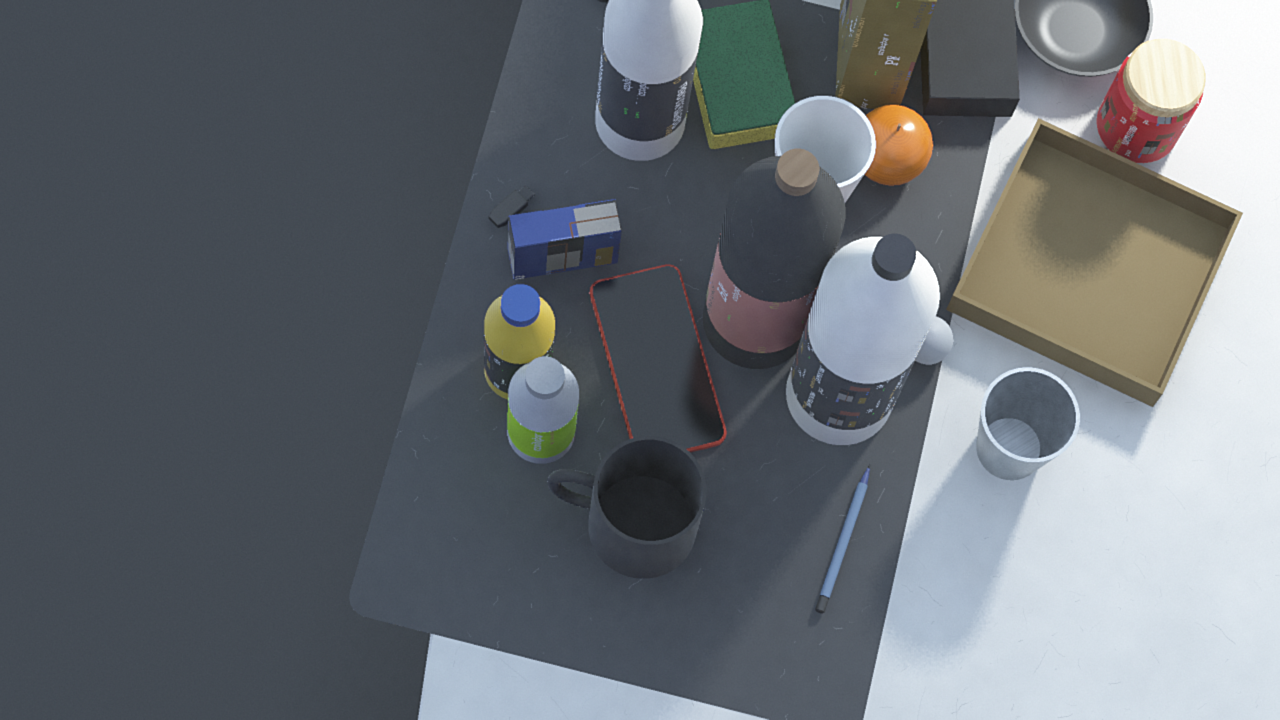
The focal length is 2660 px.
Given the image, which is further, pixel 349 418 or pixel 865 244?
pixel 349 418

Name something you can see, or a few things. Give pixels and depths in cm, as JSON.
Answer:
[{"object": "jar", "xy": [1151, 100], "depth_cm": 215.4}, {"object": "pen", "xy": [842, 543], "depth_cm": 211.8}]

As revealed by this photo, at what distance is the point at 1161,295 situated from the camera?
220.9 cm

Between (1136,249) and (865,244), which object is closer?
(865,244)

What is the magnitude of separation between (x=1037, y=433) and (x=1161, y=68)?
0.314 metres

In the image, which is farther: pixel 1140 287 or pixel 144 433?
pixel 144 433

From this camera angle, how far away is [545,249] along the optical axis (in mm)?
2133

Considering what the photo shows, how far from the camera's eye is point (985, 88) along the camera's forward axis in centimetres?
222.5

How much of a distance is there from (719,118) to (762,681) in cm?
46.9

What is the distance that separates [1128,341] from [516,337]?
0.522 meters

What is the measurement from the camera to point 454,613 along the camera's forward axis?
208.9 cm

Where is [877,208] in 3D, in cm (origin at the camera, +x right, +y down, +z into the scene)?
(19.9, -12.7, 222.4)

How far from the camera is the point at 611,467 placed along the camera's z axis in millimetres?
2070

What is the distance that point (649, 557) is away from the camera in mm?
2046

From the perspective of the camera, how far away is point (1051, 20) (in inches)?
90.04

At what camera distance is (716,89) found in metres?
2.213

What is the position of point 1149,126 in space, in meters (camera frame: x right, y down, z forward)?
(0.417, -0.191, 2.177)

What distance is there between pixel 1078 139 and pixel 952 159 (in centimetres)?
10.6
